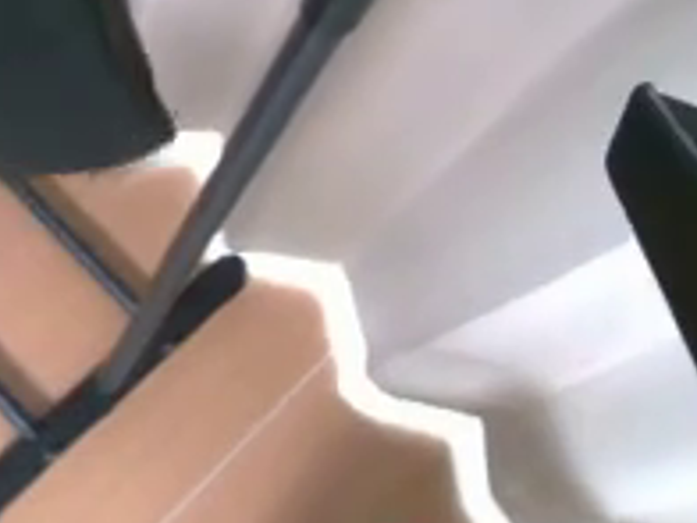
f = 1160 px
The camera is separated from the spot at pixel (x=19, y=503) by 105.7 cm.
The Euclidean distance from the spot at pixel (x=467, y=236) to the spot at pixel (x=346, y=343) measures 27.8 cm.
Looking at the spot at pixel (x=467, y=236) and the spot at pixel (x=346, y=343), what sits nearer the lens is the spot at pixel (x=467, y=236).
